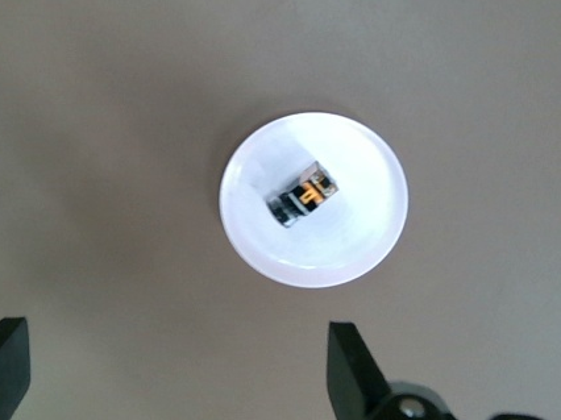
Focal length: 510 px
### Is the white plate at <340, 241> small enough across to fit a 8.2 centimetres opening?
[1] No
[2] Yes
1

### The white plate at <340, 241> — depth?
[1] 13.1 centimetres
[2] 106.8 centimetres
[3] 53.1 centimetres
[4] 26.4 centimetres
3

